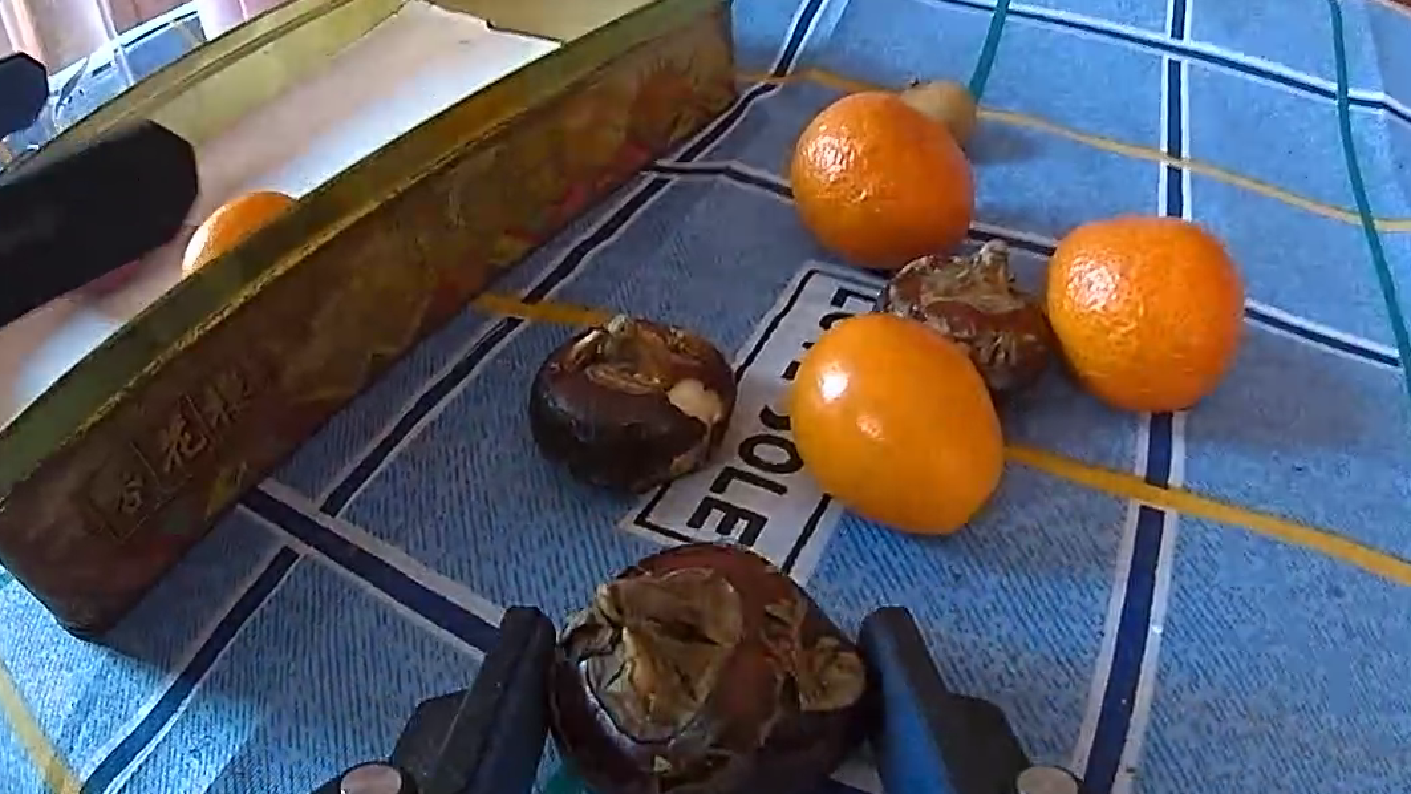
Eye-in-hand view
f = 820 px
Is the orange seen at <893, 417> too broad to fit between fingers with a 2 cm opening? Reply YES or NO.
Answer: YES
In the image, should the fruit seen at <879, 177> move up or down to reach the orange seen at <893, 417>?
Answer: down
